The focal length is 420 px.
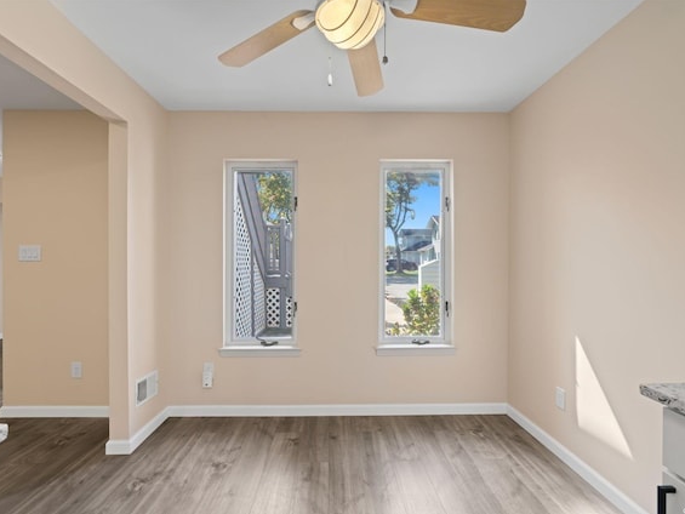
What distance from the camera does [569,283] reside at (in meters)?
2.70

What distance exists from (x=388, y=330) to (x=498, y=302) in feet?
3.13

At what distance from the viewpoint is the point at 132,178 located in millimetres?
2909

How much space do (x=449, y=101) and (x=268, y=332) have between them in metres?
2.41

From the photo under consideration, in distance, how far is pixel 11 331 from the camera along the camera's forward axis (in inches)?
136

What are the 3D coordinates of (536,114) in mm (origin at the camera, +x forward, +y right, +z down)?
(3101, 1411, -1037)

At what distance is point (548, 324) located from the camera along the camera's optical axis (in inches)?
116

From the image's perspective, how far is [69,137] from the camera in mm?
3467

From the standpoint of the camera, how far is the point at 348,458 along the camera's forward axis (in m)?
2.73

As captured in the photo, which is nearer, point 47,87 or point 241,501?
point 241,501

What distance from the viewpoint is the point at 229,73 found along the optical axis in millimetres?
2795

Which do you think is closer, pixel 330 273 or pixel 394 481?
pixel 394 481

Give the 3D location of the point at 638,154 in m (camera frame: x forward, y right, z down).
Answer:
(2.10, 1.45, -0.50)

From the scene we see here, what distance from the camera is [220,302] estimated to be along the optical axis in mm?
3511

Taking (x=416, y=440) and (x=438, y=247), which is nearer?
(x=416, y=440)

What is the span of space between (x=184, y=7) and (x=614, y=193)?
7.90 ft

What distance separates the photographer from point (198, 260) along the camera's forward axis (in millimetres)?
3509

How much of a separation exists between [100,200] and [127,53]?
139 centimetres

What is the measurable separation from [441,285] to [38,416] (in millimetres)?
3519

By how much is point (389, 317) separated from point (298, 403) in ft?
3.43

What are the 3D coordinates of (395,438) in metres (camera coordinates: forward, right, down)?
(3.06, 0.38, 1.31)
